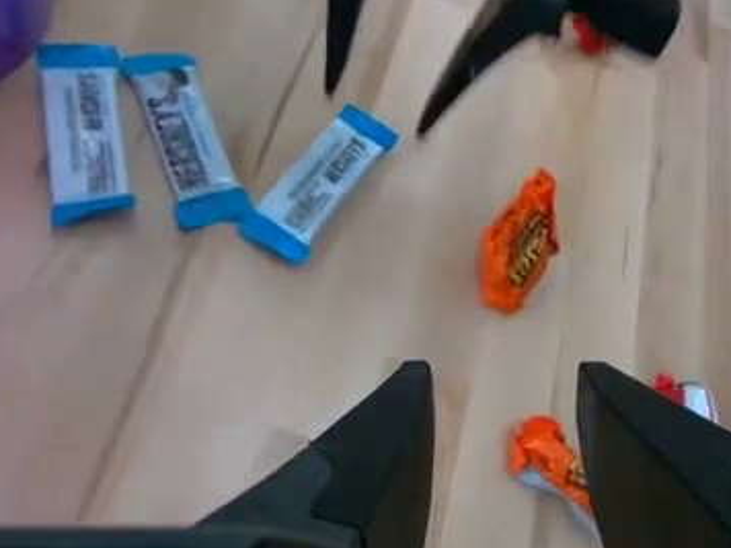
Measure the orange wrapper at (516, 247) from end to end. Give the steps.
Actual size ≈ 6.6 cm
Edges: (482, 298), (553, 195)
Size in the image = √((553 − 482)² + (298 − 195)²) = 125 px
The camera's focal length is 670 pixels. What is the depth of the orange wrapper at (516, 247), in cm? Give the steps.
Distance = focal length × actual size / size in the image = 670 × 6.6 / 125 = 35.4 cm
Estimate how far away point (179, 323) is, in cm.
28.7
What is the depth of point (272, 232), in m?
0.311
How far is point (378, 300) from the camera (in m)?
0.325
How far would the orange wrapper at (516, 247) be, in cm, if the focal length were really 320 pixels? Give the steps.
Distance = focal length × actual size / size in the image = 320 × 6.6 / 125 = 16.9 cm
